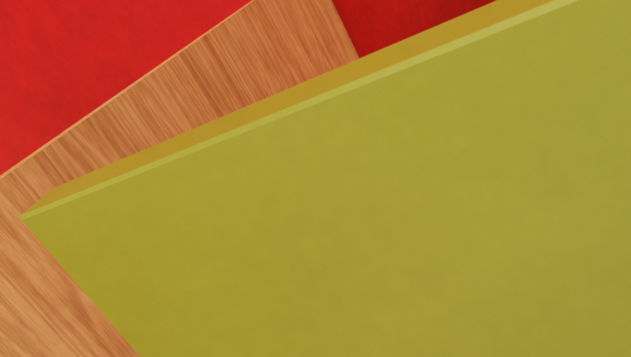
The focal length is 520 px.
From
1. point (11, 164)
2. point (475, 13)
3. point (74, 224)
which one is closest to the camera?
point (475, 13)

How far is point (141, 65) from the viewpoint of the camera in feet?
3.99

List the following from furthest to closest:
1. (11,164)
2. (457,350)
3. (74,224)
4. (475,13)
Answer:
(11,164)
(74,224)
(457,350)
(475,13)

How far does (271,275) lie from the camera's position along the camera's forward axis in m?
0.23

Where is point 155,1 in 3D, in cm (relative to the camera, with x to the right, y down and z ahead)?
(-34.7, -38.2, 112.0)

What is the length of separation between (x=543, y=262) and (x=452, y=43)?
0.09 meters

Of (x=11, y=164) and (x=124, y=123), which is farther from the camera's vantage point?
(x=11, y=164)

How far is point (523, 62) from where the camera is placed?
0.15m

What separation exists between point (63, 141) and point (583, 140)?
1.198 feet

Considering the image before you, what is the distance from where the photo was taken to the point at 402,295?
0.22 metres

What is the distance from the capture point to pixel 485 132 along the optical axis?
169 millimetres

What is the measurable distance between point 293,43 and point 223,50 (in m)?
0.20

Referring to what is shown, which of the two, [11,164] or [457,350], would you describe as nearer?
[457,350]

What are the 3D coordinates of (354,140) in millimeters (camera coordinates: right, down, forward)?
(14, -13, 183)

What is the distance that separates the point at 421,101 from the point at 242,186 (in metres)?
0.08

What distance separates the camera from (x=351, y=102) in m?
0.18

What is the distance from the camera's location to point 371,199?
0.639 ft

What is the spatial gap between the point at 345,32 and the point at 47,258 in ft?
2.62

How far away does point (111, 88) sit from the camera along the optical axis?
50.15 inches

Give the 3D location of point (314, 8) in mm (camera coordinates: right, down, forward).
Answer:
(-2, -304, 927)

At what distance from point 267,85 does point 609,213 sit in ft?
1.87

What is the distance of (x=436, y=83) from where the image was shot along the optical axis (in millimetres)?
164

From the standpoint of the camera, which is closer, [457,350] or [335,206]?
[335,206]
